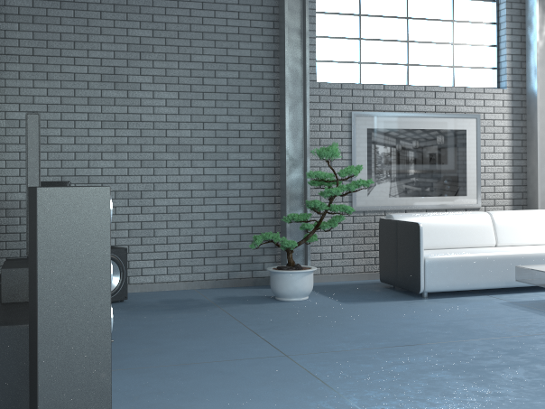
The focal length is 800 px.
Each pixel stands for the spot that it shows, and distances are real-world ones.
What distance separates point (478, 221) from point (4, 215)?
173 inches

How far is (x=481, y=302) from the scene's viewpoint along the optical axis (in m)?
6.68

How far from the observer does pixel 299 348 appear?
5.03 m

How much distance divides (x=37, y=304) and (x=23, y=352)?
2.17 feet

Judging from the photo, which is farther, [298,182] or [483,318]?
[298,182]

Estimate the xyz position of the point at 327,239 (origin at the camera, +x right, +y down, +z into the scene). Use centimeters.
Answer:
(55, 35, 806)

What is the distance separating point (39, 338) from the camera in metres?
2.66

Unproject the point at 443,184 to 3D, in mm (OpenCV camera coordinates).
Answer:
(1808, -209, 8383)

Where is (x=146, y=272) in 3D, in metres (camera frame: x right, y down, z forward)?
(-1.17, 0.63, 7.58)

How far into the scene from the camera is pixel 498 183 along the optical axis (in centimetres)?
858

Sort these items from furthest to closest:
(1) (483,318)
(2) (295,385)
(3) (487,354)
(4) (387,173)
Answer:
(4) (387,173), (1) (483,318), (3) (487,354), (2) (295,385)

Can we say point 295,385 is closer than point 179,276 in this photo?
Yes

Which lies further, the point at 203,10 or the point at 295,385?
the point at 203,10

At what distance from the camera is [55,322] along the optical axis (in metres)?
2.69

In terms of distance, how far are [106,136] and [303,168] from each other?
188 centimetres

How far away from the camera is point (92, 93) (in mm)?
7384

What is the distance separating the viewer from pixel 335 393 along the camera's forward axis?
13.1 feet

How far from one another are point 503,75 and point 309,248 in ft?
9.87

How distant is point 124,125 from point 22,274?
383cm

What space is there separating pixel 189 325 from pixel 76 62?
2875 mm

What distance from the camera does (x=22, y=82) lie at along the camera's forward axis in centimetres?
722

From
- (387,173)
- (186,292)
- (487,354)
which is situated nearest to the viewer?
(487,354)

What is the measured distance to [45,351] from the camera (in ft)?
8.77
